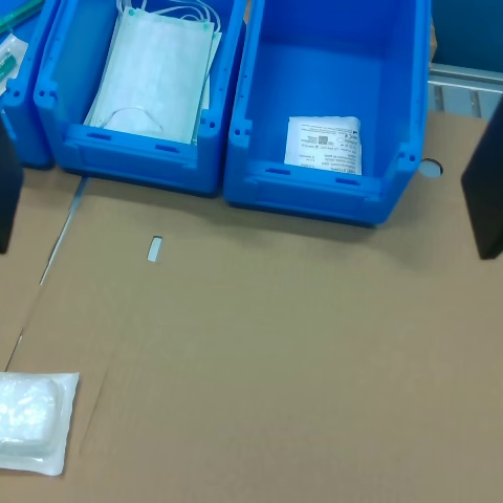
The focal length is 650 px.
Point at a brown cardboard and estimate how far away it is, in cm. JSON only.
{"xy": [290, 358], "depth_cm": 51.5}
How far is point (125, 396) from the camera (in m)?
0.488
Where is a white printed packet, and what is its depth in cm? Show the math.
Position in the image: (11, 418)
Opposite edges: (4, 467), (11, 373)
Apparent span = sqrt((11 - 4)^2 + (467 - 373)^2) = 94 px
Physical span ≈ 6.3 cm
Depth = focal length * physical span / apparent span = 650 * 6.3 / 94 = 43.6 cm
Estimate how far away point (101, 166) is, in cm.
58.2
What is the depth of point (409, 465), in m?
0.474
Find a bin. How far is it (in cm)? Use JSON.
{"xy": [334, 58], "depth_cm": 68.2}
